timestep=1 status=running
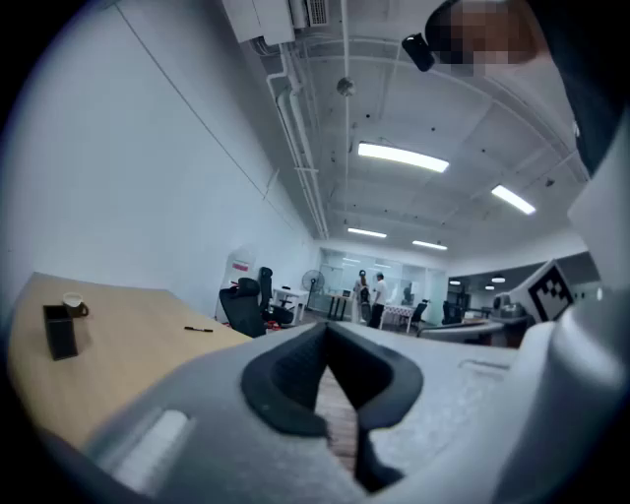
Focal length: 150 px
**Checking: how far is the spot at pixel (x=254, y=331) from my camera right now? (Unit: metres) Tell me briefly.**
1.25 m or so.

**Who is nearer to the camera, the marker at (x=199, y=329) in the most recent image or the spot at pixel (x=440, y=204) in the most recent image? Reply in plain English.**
Looks like the marker at (x=199, y=329) in the most recent image.

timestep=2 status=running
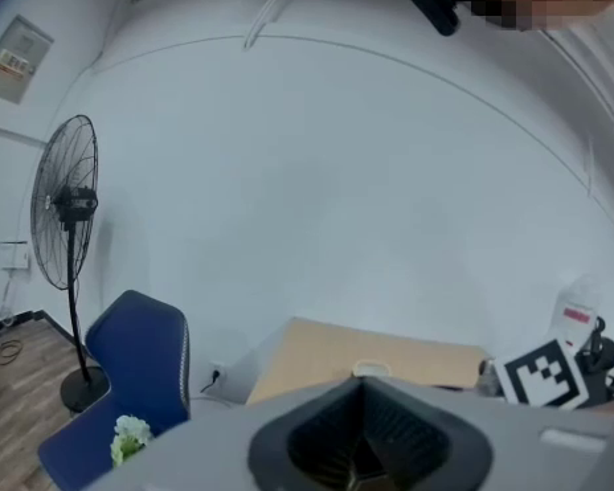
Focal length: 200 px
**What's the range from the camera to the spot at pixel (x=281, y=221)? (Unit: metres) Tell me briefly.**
Maybe 0.87 m.

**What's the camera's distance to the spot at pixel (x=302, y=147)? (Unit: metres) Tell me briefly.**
Roughly 0.88 m.

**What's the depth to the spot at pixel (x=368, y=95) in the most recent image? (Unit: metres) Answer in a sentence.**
That's 0.87 m.

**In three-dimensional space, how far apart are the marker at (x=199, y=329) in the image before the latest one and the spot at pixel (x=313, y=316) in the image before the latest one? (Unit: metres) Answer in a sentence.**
It's about 4.12 m.

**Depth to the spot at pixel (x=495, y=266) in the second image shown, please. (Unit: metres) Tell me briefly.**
0.75 m, roughly.

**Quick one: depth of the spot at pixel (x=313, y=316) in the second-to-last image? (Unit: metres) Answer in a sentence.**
I'd estimate 4.37 m.

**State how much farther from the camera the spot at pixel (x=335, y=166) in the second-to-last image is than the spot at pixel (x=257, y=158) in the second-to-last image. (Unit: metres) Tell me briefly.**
1.71 m, approximately.

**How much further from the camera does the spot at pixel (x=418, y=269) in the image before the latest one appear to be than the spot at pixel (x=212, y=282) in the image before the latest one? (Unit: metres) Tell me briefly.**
by 3.74 m

